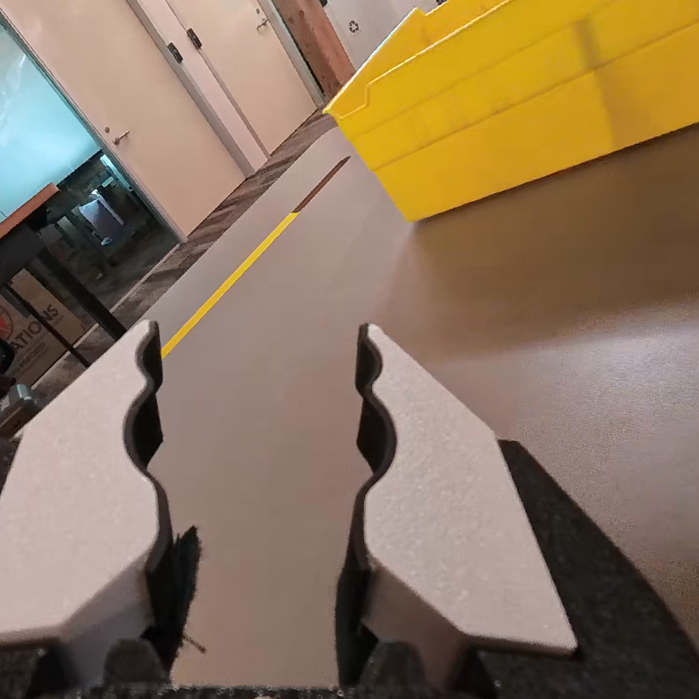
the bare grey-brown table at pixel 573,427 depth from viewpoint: 8.0 in
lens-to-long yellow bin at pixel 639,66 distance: 11.6 in
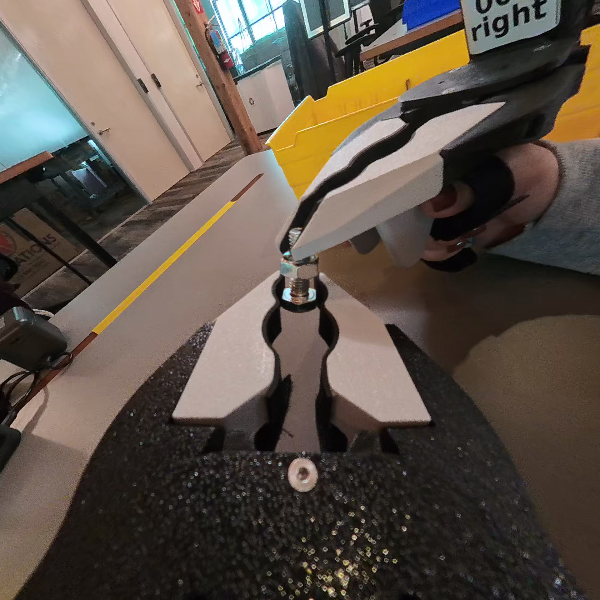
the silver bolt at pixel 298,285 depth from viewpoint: 4.5 in
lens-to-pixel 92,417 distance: 9.2 in
